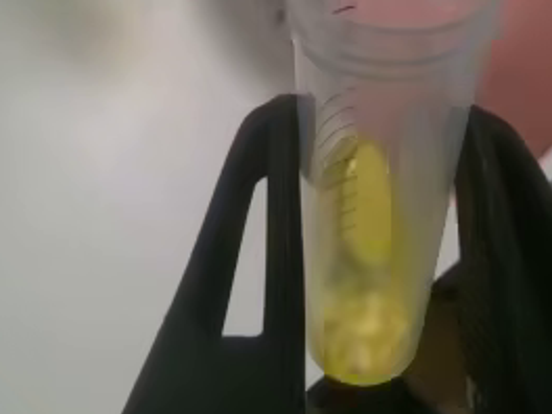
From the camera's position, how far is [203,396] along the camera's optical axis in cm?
7.7

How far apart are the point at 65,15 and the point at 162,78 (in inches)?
1.74

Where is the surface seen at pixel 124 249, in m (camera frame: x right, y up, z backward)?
(-0.065, -0.018, -0.299)

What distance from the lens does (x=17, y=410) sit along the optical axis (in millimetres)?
309

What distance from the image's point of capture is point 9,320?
0.950ft

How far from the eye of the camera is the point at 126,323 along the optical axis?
12.38 inches

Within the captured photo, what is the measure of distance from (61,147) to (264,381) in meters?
0.21

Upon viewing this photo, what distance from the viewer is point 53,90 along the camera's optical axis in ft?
0.85

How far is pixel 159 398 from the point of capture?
7.6 cm

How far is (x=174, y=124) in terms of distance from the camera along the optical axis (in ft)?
0.94

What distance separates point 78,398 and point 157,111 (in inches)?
5.41

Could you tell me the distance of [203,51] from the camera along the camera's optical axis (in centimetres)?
27.7

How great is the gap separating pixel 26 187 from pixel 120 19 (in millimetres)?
74

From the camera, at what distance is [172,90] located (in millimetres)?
279

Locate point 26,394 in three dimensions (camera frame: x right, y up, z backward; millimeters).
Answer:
(-107, -80, -307)

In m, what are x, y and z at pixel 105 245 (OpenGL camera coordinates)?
(-0.071, -0.016, -0.294)

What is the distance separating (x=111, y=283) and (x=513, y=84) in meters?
0.20

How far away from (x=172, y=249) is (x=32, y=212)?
2.48 inches
